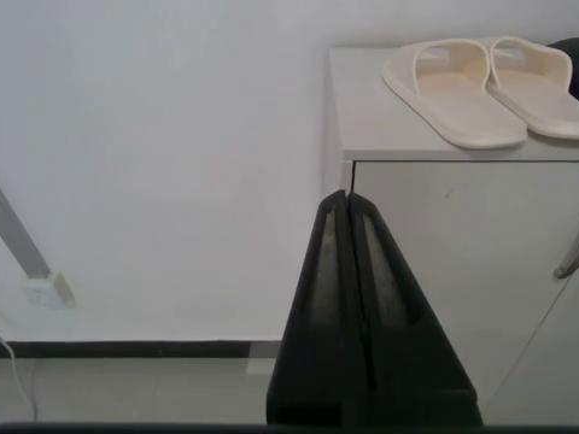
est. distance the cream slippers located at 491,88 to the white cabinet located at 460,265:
0.20 meters
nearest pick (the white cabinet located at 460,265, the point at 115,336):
the white cabinet located at 460,265
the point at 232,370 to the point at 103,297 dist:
0.38 meters
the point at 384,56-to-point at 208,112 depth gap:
0.11 meters
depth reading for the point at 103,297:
0.94 meters
